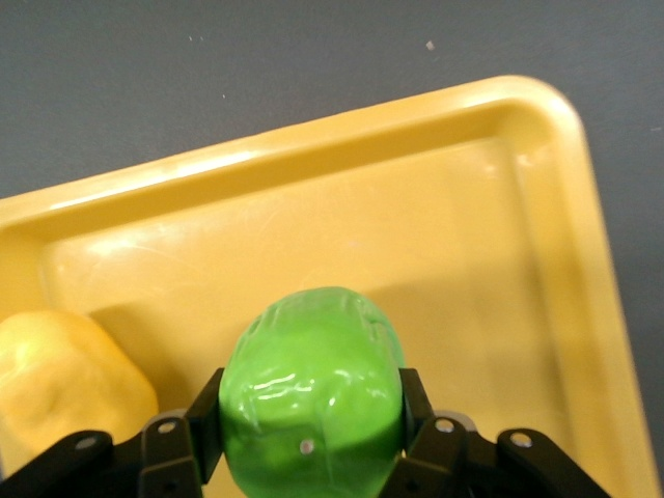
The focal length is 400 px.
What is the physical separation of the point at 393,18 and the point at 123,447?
0.244 meters

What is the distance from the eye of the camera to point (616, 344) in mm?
205

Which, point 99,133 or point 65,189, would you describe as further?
point 99,133

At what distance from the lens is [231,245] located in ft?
0.776

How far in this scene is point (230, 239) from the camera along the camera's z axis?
23.6 cm

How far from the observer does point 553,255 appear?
0.218m

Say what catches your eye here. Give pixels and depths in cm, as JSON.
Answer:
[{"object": "potato", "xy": [62, 380], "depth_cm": 17.1}, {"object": "green apple", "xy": [311, 388], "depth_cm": 13.4}, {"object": "tray floor", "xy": [415, 209], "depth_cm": 23.2}]

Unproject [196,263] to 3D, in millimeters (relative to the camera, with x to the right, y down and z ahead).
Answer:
(-82, 7, 237)

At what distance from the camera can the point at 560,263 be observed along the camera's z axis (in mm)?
216

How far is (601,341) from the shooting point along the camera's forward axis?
0.678 ft

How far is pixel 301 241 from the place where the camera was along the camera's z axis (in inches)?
9.26

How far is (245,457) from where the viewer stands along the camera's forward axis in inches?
5.38

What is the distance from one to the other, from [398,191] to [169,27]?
0.547 feet

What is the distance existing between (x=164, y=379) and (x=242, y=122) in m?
0.160

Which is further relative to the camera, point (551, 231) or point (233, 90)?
point (233, 90)

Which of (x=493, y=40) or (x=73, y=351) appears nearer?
(x=73, y=351)

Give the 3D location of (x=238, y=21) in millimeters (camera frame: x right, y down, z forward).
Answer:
(-57, -135, 234)

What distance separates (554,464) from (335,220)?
16.4 centimetres
